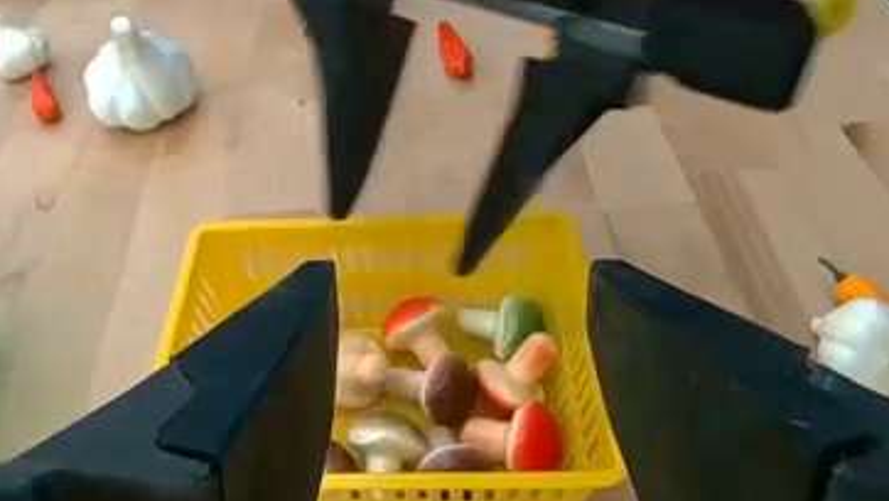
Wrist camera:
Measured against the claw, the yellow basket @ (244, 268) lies left.
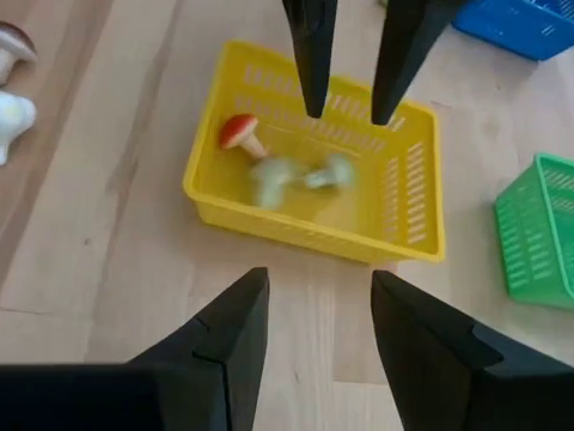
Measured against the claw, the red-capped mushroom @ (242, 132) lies left.
